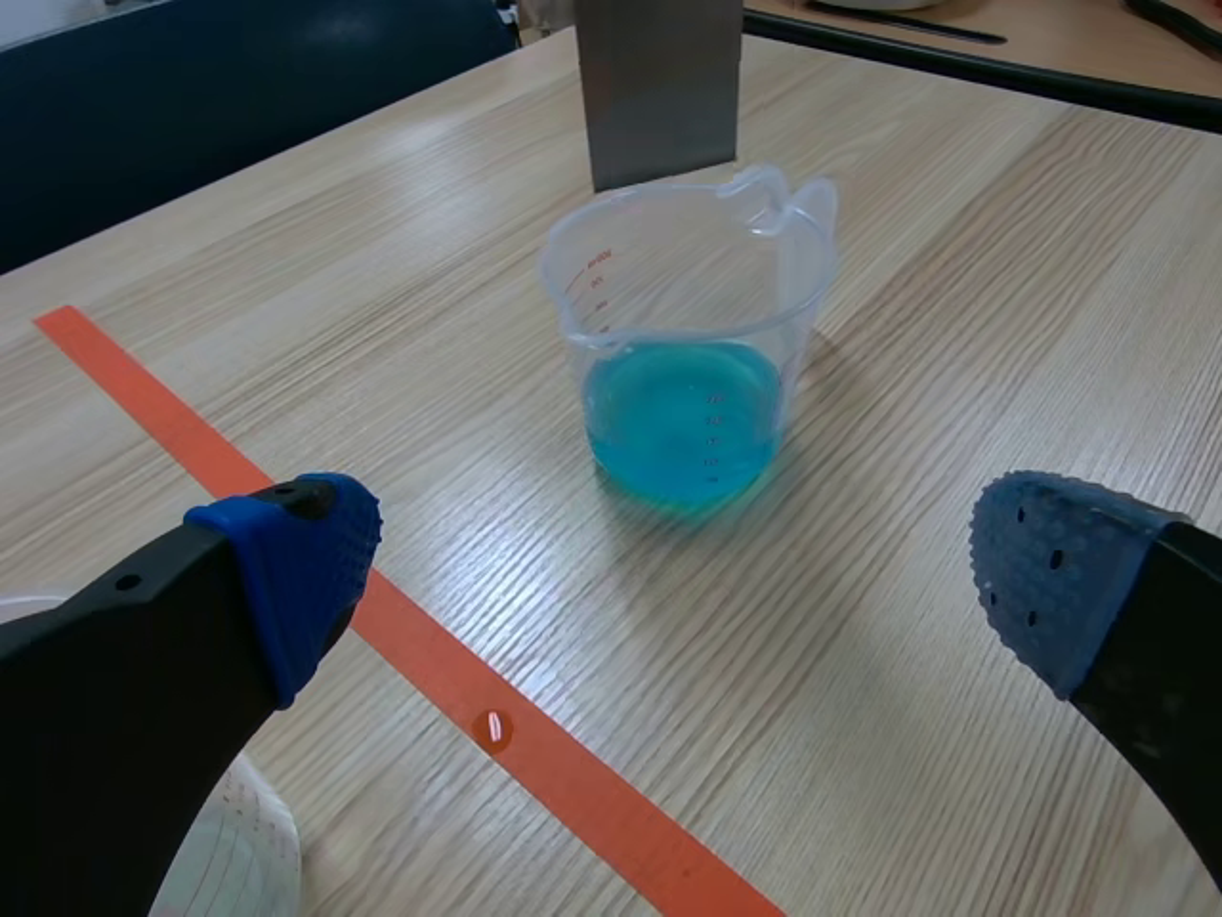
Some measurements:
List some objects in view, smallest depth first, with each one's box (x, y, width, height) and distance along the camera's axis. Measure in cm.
1. white plastic cup: [0, 594, 300, 323], 15.9 cm
2. orange tape strip: [36, 306, 745, 611], 19.8 cm
3. clear plastic measuring cup: [540, 166, 296, 338], 30.7 cm
4. dark blue chair: [0, 0, 514, 273], 47.7 cm

